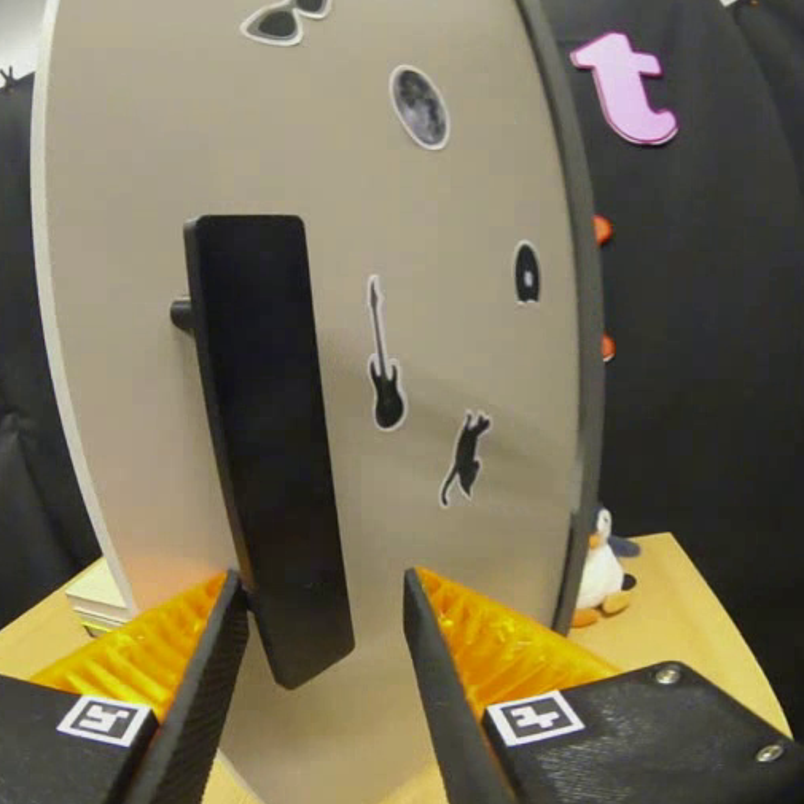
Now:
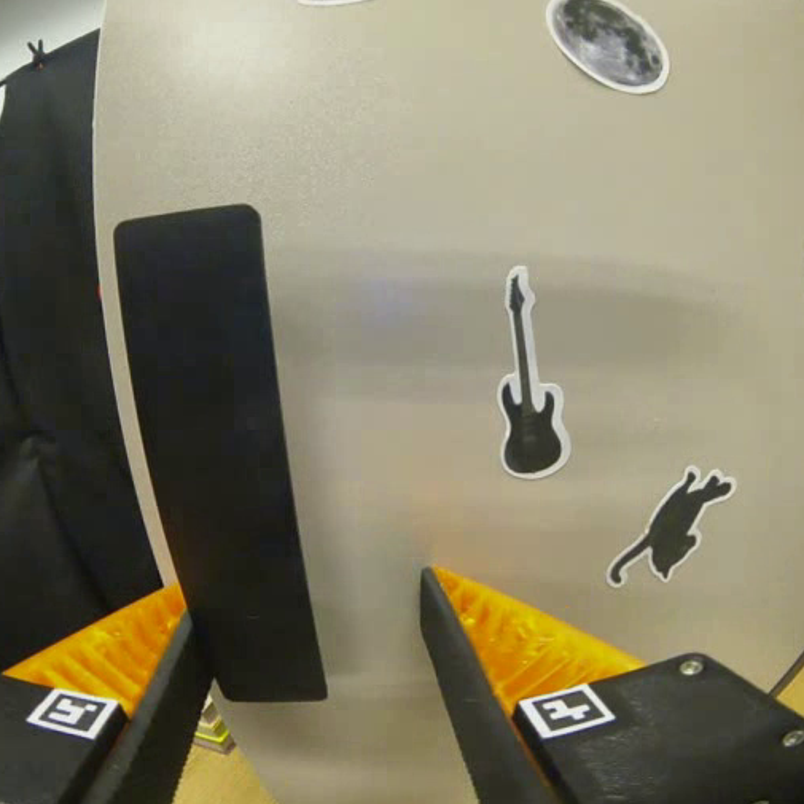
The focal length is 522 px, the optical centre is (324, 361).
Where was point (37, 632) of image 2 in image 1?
[19, 590]
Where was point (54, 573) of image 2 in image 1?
[33, 535]
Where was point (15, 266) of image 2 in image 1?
out of view
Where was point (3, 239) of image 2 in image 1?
out of view
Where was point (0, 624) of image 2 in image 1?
out of view
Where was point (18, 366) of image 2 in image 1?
out of view
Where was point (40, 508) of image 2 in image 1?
[21, 478]
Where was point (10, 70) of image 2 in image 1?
out of view
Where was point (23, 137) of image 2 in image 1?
out of view
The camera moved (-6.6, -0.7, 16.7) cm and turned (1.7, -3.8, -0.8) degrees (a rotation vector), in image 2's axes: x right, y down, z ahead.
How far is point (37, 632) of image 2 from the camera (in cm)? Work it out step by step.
In image 1: (19, 590)
Lens distortion: too large to triangulate
Estimated depth ≈ 79.9 cm
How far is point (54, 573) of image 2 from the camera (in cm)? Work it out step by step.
In image 1: (33, 535)
Lens distortion: too large to triangulate
Estimated depth ≈ 85.7 cm
